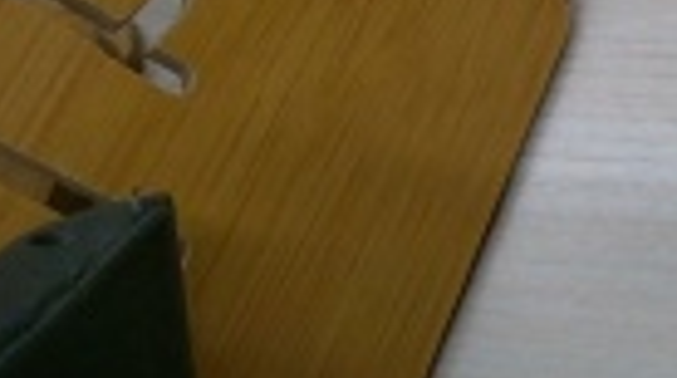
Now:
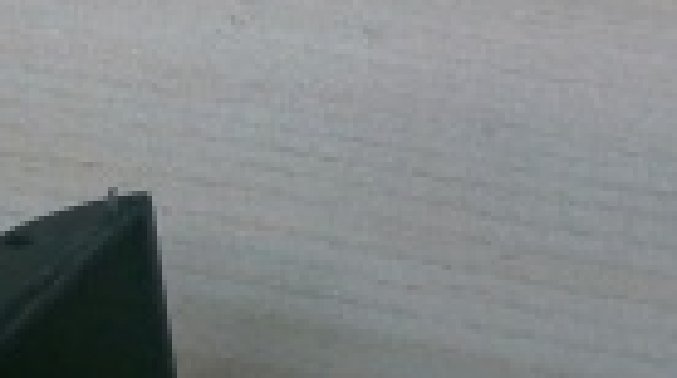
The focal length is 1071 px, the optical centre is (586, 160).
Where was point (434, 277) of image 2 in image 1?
[669, 132]
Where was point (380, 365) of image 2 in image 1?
[634, 203]
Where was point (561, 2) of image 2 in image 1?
out of view
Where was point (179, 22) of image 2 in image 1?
out of view
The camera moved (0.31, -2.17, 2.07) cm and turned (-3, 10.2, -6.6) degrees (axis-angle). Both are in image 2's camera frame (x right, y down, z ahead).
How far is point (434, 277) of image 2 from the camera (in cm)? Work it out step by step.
In image 1: (669, 132)
Lens distortion: small
Corrected for the turn = (669, 132) rotated by (3, -10.2, 6.6) degrees = (484, 74)
Parallax in y = 74 − 277 = -203 px
Pixels from centre = 74 − 160 = -86 px
Depth = (focal length × move down − pixels from centre × move ahead) / parallax = (1071 × (-2.17) − (-86) × 2.07) / (-203) = (-2324.07 − (-178.02)) / (-203) = -2146.05 / (-203) = 10.6 cm
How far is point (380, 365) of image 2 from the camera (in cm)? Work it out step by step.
In image 1: (634, 203)
Lens distortion: small
Corrected for the turn = (634, 203) rotated by (3, -10.2, 6.6) degrees = (441, 141)
Parallax in y = 141 − 365 = -224 px
Pixels from centre = 141 − 160 = -19 px
Depth = (focal length × move down − pixels from centre × move ahead) / parallax = (1071 × (-2.17) − (-19) × 2.07) / (-224) = (-2324.07 − (-39.33)) / (-224) = -2284.74 / (-224) = 10.2 cm
